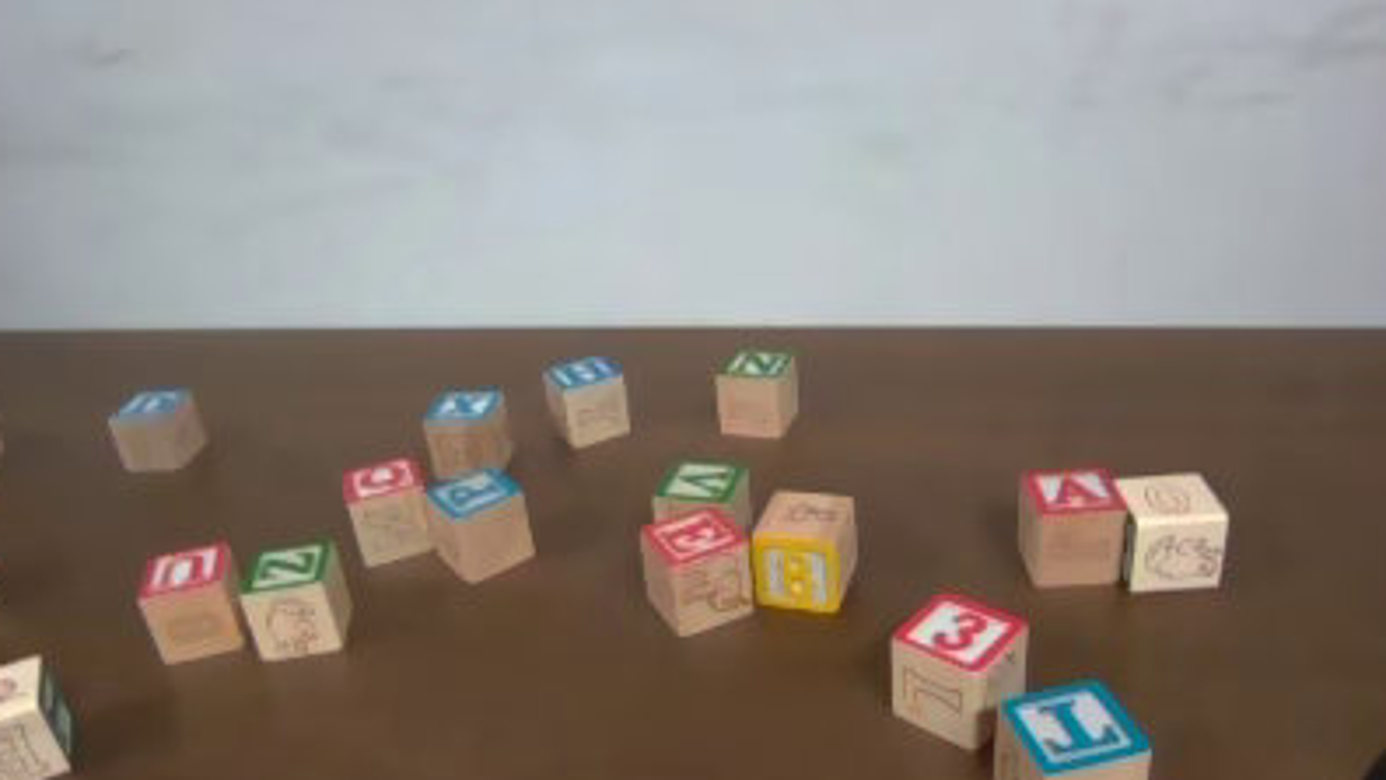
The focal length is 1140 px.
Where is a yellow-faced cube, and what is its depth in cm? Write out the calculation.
Pixel: (806, 529)
Opposite edges: (805, 494), (805, 610)
Apparent size = 610 - 494 = 116 px
Physical size ≈ 4.1 cm
Depth = focal length * physical size / apparent size = 1140 * 4.1 / 116 = 40.3 cm
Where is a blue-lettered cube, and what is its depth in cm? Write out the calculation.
Pixel: (481, 522)
Opposite edges: (468, 478), (493, 576)
Apparent size = sqrt((493 - 468)^2 + (576 - 478)^2) = 101 px
Physical size ≈ 4.0 cm
Depth = focal length * physical size / apparent size = 1140 * 4.0 / 101 = 45.1 cm
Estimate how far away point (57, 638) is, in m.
0.445
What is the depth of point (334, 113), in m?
0.641
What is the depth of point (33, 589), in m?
0.481
